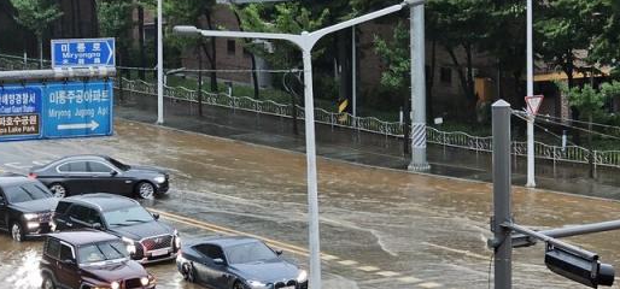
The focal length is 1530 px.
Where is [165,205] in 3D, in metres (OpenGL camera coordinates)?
(-4.55, -1.92, -48.20)

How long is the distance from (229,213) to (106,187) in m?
4.35

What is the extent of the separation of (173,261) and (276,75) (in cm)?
3622

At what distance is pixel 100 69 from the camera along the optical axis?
34.9 meters

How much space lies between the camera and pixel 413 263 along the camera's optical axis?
3980 cm

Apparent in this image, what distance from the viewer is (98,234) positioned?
37.2 m

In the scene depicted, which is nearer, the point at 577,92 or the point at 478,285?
the point at 478,285

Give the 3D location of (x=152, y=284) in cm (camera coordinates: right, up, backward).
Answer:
(-372, -332, -3609)

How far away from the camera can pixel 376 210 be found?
47360 mm

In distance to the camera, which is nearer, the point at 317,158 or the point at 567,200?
the point at 567,200

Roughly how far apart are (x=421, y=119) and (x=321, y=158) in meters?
4.91

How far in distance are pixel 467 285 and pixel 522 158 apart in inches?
835

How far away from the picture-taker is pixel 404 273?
38.6 meters

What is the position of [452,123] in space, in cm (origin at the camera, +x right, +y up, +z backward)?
(612, 90, -6563)

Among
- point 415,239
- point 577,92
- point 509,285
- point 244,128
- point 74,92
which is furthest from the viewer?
point 244,128

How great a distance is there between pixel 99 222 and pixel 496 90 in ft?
107

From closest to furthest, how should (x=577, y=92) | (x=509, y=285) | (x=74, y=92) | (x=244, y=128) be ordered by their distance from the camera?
(x=509, y=285) → (x=74, y=92) → (x=577, y=92) → (x=244, y=128)

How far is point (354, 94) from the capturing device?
64.1 meters

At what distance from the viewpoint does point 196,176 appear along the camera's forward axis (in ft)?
175

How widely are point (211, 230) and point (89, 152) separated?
1492 cm

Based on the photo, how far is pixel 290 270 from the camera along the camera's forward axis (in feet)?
119

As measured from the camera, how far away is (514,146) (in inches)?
2320

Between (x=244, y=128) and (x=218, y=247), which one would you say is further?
(x=244, y=128)
